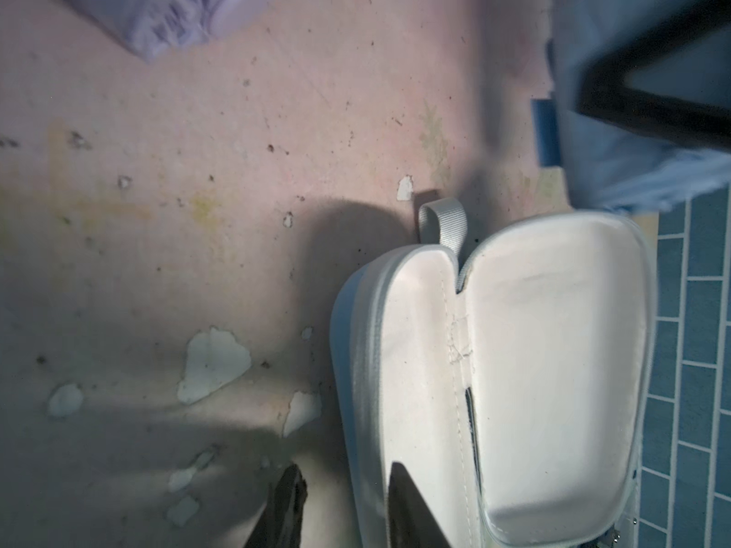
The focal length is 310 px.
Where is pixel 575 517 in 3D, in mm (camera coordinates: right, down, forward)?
(98, 107, 144)

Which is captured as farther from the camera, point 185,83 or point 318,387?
point 318,387

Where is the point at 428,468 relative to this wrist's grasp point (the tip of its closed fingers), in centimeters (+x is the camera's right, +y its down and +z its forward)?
(3.4, 2.4, 4.1)

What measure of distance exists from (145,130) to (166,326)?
45mm

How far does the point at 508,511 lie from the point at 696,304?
574 mm

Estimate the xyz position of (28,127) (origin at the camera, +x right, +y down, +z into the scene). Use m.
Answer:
(-0.068, -0.028, 0.059)

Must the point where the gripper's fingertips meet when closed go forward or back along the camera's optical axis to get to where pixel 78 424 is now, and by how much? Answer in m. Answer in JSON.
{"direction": "back", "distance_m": 0.029}

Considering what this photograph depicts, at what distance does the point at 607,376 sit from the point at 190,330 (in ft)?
0.557

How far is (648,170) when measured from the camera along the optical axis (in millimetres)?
130

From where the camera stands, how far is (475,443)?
144 mm

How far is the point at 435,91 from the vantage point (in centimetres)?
14.8

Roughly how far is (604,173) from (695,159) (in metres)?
0.025

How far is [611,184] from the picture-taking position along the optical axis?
138 mm

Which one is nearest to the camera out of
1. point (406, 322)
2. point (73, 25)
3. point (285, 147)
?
point (73, 25)

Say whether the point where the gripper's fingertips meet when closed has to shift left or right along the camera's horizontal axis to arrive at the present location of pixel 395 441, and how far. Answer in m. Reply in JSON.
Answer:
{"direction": "right", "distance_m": 0.019}

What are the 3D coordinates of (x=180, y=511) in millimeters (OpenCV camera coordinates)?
(-49, 59, 75)

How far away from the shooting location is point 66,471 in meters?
0.061

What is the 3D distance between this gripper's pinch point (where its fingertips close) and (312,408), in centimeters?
2.1

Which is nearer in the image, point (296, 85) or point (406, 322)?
point (296, 85)

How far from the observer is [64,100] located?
0.205 ft

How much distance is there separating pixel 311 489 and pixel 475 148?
0.169 m

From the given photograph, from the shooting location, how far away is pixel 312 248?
0.103 metres

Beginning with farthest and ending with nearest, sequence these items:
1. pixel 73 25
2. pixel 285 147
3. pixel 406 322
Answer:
1. pixel 406 322
2. pixel 285 147
3. pixel 73 25

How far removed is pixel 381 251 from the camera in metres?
0.125

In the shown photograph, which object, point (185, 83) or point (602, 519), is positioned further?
point (602, 519)

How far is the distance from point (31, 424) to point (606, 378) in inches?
7.76

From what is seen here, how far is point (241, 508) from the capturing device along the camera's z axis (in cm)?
8.6
